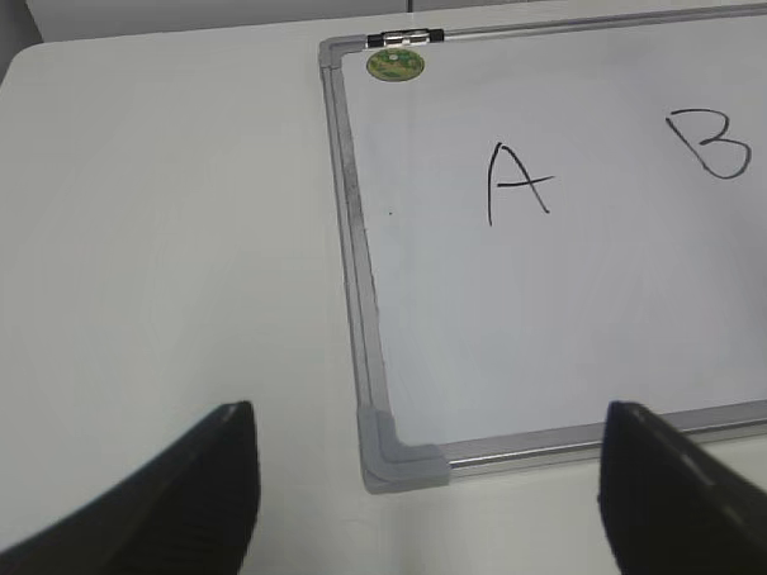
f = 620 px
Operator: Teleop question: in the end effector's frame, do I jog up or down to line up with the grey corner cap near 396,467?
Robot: down
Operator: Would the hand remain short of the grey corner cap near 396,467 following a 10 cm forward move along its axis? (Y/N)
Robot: Y
